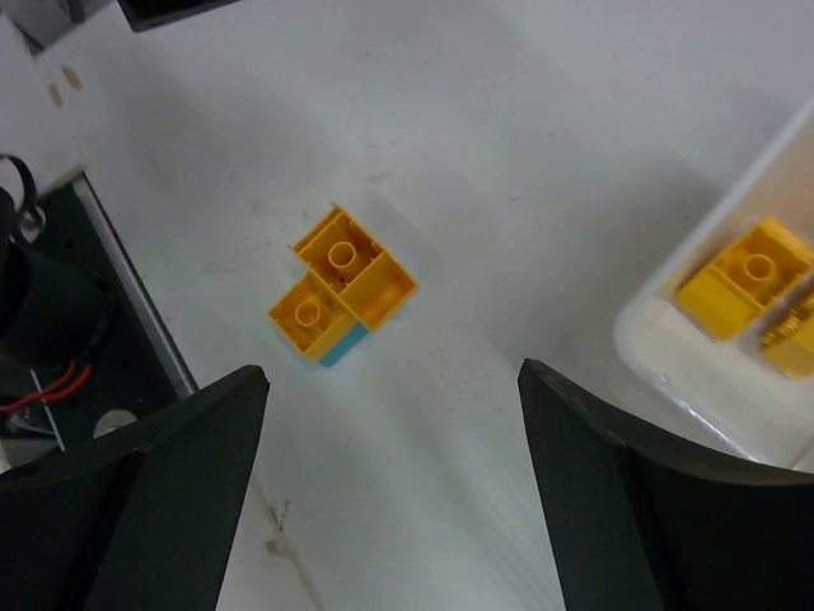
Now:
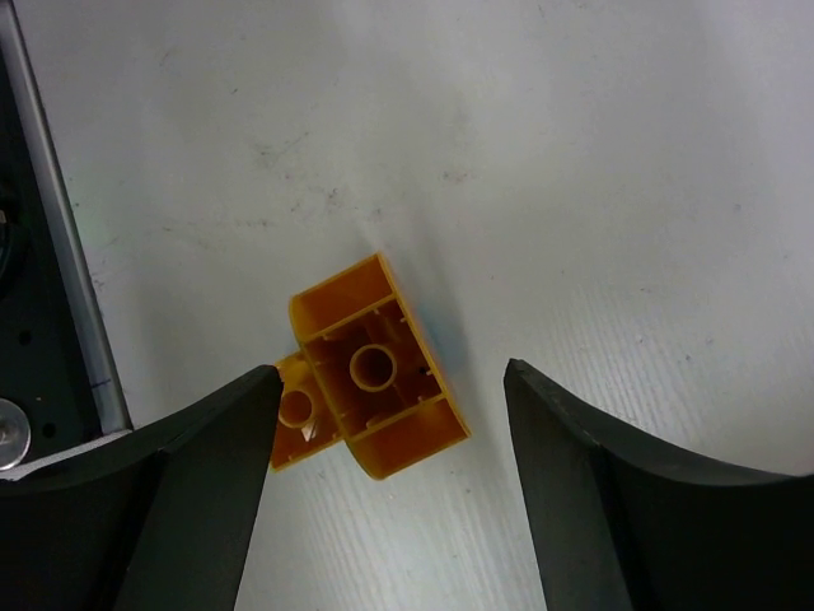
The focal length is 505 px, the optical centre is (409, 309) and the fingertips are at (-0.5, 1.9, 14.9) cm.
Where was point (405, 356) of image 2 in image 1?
[357, 241]
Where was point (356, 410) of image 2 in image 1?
[339, 281]
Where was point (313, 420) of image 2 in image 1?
[319, 314]
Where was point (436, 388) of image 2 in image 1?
[379, 250]
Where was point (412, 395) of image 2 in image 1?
[367, 259]
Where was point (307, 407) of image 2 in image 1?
[314, 309]
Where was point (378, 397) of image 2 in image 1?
[349, 269]
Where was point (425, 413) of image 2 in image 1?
[377, 263]
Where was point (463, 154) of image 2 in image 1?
[378, 164]
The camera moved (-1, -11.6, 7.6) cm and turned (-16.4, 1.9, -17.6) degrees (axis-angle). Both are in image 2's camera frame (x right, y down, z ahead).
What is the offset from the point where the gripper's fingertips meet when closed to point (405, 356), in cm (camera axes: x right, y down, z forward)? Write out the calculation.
Match in image 1: (357, 241)
Lens distortion: small
With the camera's turn undone = (357, 241) rotated by (16.4, -1.9, 17.6) degrees = (383, 68)
Disparity in y = 68 - 356 = -288 px
Pixels from centre = 68 - 309 = -241 px
Depth = (focal length × move down - pixels from centre × move ahead) / disparity = (505 × (-11.6) - (-241) × 7.6) / (-288) = (-5858 - (-1831.6)) / (-288) = -4026.4 / (-288) = 14.0 cm
Right of the camera = (x - centre x) × depth / focal length = (405 - 409) × 14.0 / 505 = -0.1 cm
Down from the camera = (y - centre y) × depth / focal length = (356 - 309) × 14.0 / 505 = 1.3 cm
Offset = (right, down, depth) - fingertips = (-0.1, 1.3, 14.0) - (-0.5, 1.9, 14.9) = (0.4, -0.6, -0.9) cm
Would the fingertips close on that exact spot? maybe
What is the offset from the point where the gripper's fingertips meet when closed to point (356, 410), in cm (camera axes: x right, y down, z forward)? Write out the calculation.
Match in image 1: (339, 281)
Lens distortion: small
With the camera's turn undone = (339, 281) rotated by (16.4, -1.9, 17.6) degrees = (353, 107)
Disparity in y = 107 - 410 = -303 px
Pixels from centre = 107 - 309 = -202 px
Depth = (focal length × move down - pixels from centre × move ahead) / disparity = (505 × (-11.6) - (-202) × 7.6) / (-303) = (-5858 - (-1535.2)) / (-303) = -4322.8 / (-303) = 14.3 cm
Right of the camera = (x - centre x) × depth / focal length = (356 - 409) × 14.3 / 505 = -1.5 cm
Down from the camera = (y - centre y) × depth / focal length = (410 - 309) × 14.3 / 505 = 2.9 cm
Offset = (right, down, depth) - fingertips = (-1.5, 2.9, 14.3) - (-0.5, 1.9, 14.9) = (-1.0, 1.0, -0.6) cm
Would the fingertips close on that exact spot? yes
